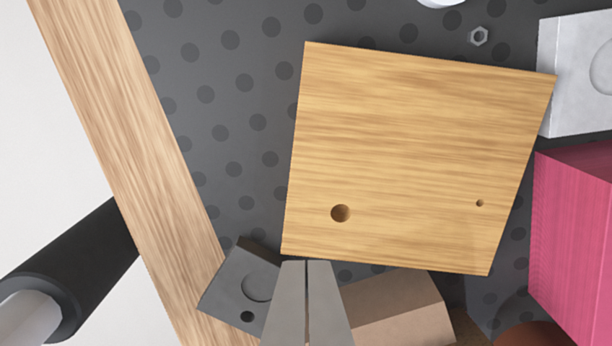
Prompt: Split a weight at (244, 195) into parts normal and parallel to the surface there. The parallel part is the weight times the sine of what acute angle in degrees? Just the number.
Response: 0

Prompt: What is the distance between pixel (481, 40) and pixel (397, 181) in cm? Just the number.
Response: 13

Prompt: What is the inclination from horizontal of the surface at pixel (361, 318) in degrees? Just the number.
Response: 90

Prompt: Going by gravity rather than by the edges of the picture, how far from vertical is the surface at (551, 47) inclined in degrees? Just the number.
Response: 0

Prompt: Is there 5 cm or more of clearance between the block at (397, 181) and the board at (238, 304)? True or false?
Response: False

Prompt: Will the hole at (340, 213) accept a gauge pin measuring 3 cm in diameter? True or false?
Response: False

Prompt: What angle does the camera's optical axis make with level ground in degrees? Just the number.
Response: 71

